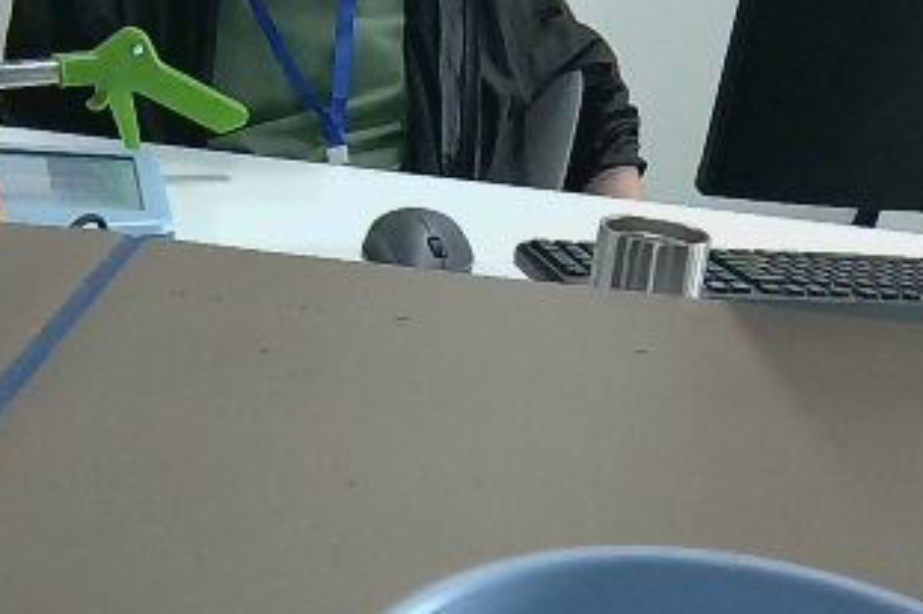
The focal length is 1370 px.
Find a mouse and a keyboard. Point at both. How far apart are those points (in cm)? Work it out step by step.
Mouse: pixel (405, 235), depth ≈ 99.2 cm
Keyboard: pixel (879, 286), depth ≈ 107.5 cm
Difference across the image ≈ 36.4 cm
Depth difference = 107.5 - 99.2 = 8.3 cm
Distance = sqrt(difference across the image^2 + depth difference^2) = sqrt(36.4^2 + 8.3^2) = 37.3 cm
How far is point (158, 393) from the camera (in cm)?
46.0
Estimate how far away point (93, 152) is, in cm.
107.2
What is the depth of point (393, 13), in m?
1.35
